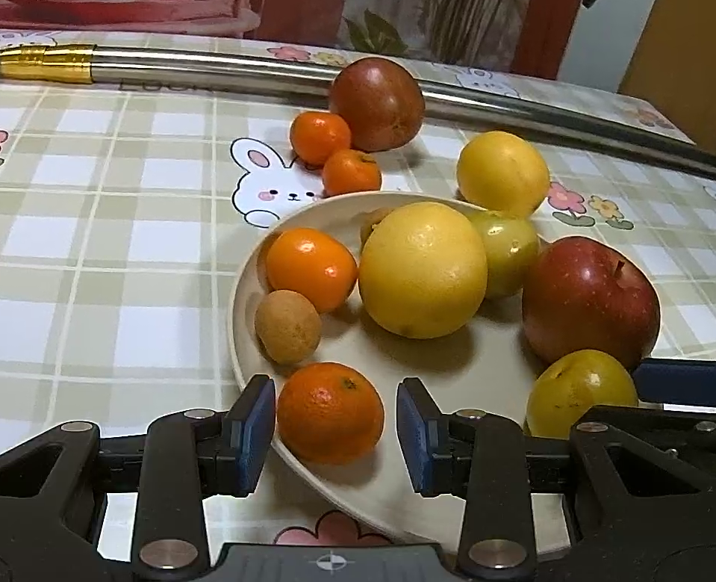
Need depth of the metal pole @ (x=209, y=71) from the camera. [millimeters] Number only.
377

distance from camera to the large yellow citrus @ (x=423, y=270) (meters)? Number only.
0.217

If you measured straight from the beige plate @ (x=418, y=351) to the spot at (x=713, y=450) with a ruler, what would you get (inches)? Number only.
5.3

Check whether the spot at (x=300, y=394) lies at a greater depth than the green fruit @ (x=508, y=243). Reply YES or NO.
NO.

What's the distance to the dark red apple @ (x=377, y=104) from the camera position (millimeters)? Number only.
338

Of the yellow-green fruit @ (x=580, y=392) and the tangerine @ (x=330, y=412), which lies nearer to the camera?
tangerine

